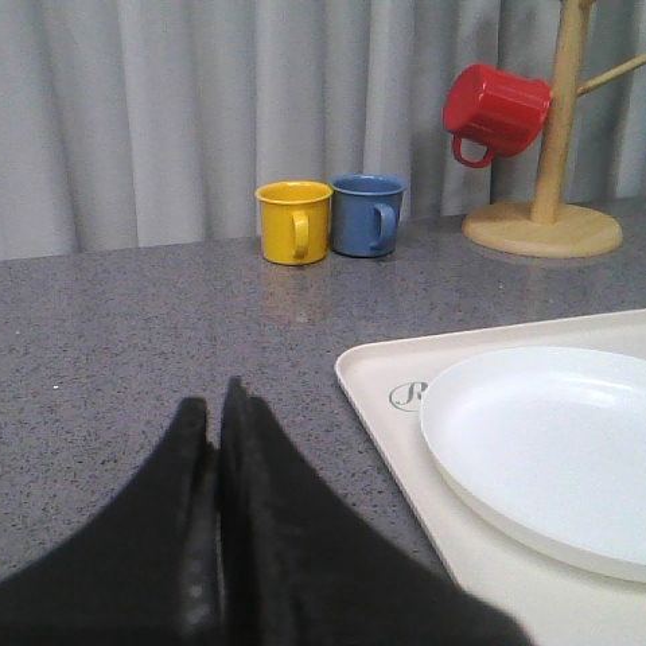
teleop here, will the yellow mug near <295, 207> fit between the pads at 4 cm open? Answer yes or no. no
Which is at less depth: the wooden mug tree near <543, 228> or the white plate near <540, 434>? the white plate
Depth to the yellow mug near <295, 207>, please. ~62.8 cm
